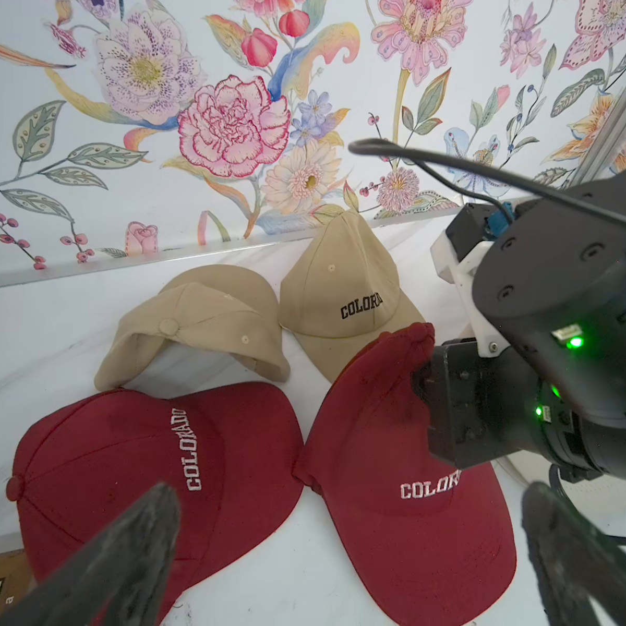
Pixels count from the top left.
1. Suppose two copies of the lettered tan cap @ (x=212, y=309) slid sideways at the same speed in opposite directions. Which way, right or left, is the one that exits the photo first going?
Left
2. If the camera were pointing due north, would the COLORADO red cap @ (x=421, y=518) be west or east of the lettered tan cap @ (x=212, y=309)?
East
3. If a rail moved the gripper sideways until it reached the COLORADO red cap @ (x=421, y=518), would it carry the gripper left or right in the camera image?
Right
